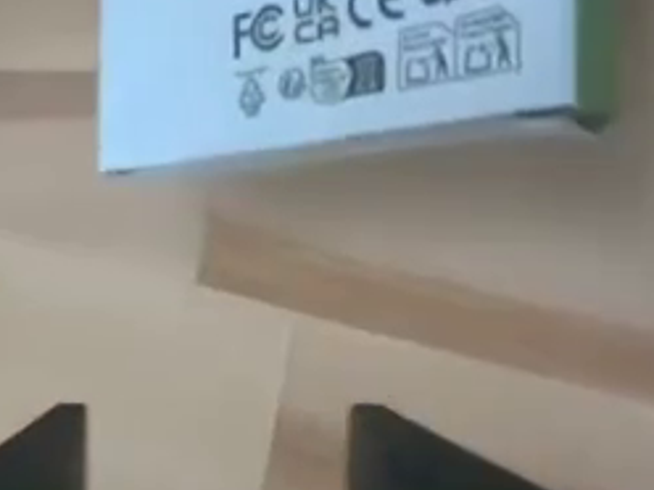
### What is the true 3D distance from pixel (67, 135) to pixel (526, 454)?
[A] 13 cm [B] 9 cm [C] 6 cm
A

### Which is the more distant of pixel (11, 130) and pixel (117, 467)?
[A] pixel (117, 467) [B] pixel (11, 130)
B

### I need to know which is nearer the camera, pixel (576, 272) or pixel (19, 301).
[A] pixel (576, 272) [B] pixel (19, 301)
A

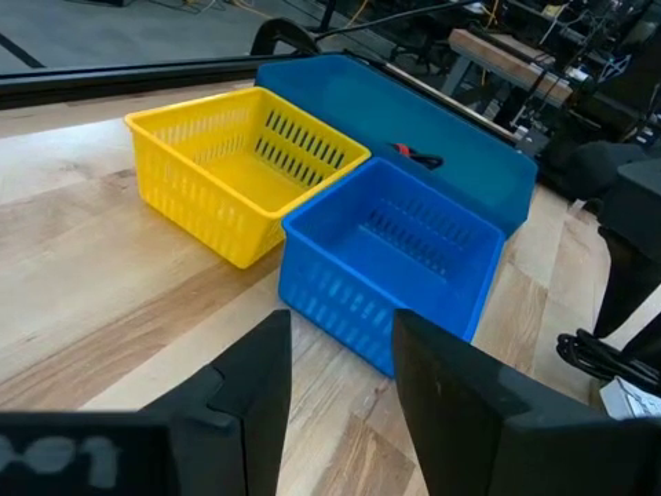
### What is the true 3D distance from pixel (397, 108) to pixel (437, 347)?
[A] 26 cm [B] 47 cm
B

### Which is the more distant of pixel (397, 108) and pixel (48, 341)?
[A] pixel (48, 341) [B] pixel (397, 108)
B

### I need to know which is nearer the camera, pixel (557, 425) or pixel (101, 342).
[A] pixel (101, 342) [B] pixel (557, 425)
B

